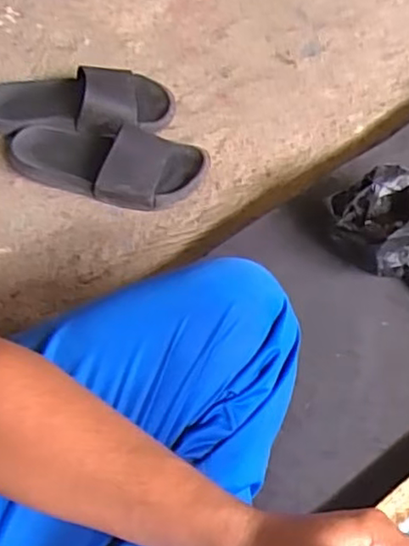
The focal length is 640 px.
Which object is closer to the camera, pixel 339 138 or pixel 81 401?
pixel 81 401

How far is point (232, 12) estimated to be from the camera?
3.628ft

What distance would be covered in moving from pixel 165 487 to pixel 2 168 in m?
0.660

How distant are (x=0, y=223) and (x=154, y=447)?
558 millimetres

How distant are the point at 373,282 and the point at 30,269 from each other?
0.445 metres

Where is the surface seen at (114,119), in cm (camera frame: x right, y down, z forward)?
(-12.1, -21.1, 94.8)

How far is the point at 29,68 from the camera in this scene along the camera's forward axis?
40.26 inches

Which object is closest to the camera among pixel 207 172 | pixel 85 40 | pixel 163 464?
pixel 163 464

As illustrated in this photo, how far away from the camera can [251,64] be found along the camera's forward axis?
105.0cm

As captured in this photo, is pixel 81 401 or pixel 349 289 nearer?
pixel 81 401

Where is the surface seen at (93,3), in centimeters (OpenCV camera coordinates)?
(-17.1, -42.5, 110.7)

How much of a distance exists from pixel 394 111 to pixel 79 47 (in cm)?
49.3

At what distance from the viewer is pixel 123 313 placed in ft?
2.024

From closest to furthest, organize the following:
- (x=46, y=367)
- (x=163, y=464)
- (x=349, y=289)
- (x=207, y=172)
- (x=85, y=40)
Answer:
(x=163, y=464), (x=46, y=367), (x=349, y=289), (x=207, y=172), (x=85, y=40)

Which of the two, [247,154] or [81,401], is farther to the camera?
[247,154]

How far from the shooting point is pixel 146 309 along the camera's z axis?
0.620m

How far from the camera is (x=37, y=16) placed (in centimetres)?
108.4

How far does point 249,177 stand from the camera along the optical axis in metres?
0.940

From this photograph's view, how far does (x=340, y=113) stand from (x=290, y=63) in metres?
0.124

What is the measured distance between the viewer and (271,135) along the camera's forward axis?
97.7 cm

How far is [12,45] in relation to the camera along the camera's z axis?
1054 millimetres

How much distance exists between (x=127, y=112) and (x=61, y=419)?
24.37 inches

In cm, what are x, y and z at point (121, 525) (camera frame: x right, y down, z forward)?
(-5.4, 16.5, 41.1)
